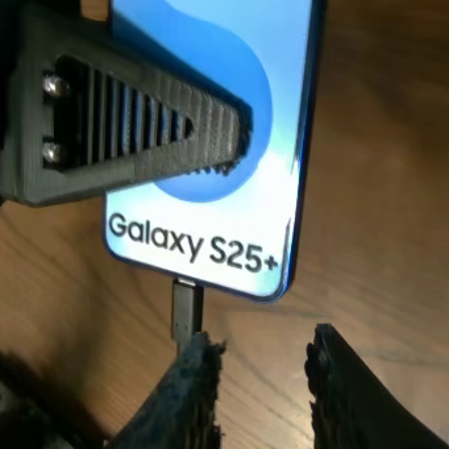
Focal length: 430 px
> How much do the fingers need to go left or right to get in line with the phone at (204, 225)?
left 0.5 inches
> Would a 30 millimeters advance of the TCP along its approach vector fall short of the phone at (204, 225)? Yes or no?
yes
